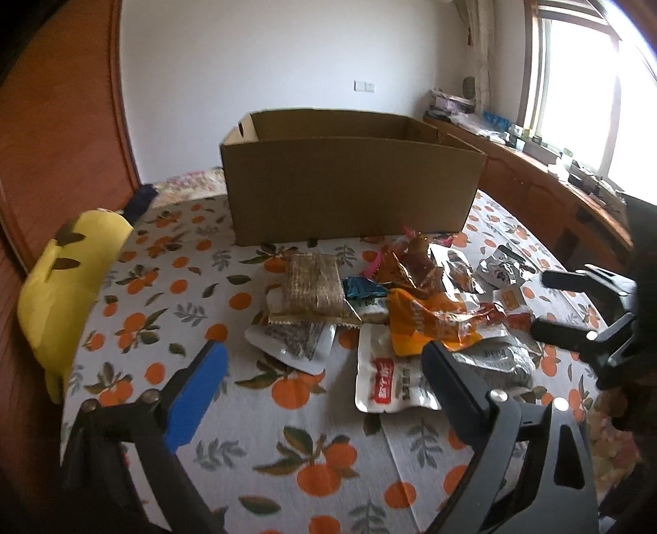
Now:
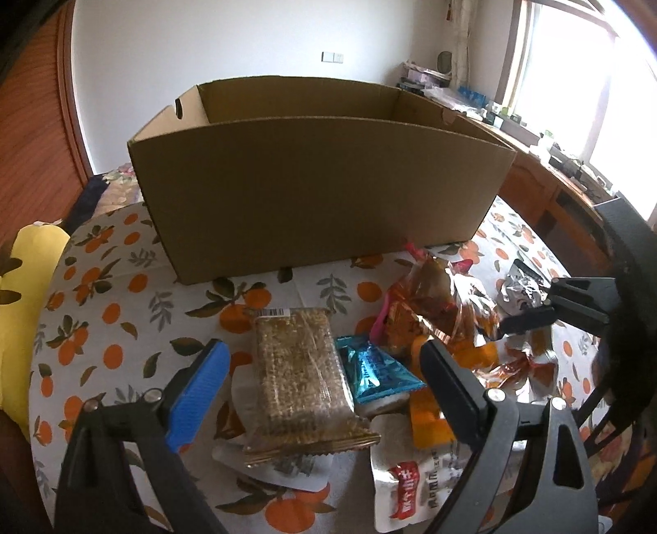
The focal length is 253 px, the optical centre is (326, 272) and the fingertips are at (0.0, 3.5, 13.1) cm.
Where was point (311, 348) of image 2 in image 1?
[322, 269]
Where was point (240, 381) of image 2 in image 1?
[272, 296]
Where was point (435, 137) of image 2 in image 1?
[424, 149]
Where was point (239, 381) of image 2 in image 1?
[271, 296]
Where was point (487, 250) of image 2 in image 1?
[475, 239]
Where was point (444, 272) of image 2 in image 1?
[424, 240]
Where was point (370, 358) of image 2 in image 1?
[362, 282]
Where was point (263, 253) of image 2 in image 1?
[297, 229]
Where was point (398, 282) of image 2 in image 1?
[390, 245]
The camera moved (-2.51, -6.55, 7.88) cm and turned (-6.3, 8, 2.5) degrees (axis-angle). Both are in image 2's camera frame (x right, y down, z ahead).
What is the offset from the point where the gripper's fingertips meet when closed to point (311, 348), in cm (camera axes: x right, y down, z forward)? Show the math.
Same point in image 1: (322, 269)
Lens distortion: small
Without the rotation = (322, 269) rotated by (6.3, -8, -2.5) degrees = (285, 242)
Disparity in y = 242 - 348 = -106 px
Pixels from centre = 242 - 272 = -30 px
Depth = (focal length * move down - pixels from centre * move ahead) / disparity = (253 * (-6.55) - (-30) * 7.88) / (-106) = (-1657.15 - (-236.4)) / (-106) = -1420.75 / (-106) = 13.4 cm
Right of the camera: about -0.9 cm
Down from the camera: about 4.2 cm
Offset = (right, down, depth) - fingertips = (-0.9, 4.2, 13.4) - (0.0, 3.5, 13.1) = (-0.9, 0.7, 0.3) cm
Between the fingers? yes
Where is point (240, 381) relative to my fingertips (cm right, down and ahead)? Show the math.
Same point in image 1: (272, 296)
Lens distortion: too large to triangulate
Estimated depth: about 13.5 cm
Right of the camera: about -5.2 cm
Down from the camera: about 6.5 cm
Offset = (right, down, depth) - fingertips = (-5.2, 6.5, 13.5) - (0.0, 3.5, 13.1) = (-5.2, 3.0, 0.4) cm
Between the fingers? no
